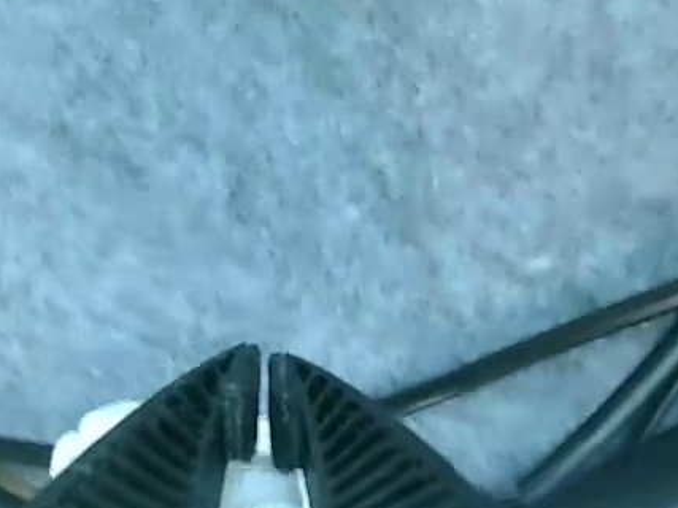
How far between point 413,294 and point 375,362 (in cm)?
1.7

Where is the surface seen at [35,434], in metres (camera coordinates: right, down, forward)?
(-0.069, 0.041, 0.162)

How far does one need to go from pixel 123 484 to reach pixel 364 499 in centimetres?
3.1

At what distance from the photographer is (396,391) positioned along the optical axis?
0.484 ft

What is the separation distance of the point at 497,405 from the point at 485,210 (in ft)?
0.131

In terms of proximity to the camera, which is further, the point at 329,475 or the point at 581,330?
the point at 581,330

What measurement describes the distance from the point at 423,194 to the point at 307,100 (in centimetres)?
2.9

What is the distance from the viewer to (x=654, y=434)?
0.142 meters

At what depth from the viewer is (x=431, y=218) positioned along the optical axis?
13.8 cm

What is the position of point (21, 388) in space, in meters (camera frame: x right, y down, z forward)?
(-0.071, 0.030, 0.160)

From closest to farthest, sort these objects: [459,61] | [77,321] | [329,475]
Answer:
[329,475], [459,61], [77,321]

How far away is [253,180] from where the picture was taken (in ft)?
0.466

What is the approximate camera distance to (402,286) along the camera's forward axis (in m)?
0.143

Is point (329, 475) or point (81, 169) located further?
point (81, 169)

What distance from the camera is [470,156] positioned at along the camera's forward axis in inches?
5.30

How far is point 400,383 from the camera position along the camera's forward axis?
147mm

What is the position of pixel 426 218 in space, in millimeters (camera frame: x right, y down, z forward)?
(17, -7, 139)

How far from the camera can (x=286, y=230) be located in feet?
0.471

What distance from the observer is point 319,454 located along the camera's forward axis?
0.335 feet

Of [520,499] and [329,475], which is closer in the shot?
[329,475]

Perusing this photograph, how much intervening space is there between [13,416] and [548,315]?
0.391ft

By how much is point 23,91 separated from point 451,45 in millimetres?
87

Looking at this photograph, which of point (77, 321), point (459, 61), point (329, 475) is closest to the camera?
point (329, 475)
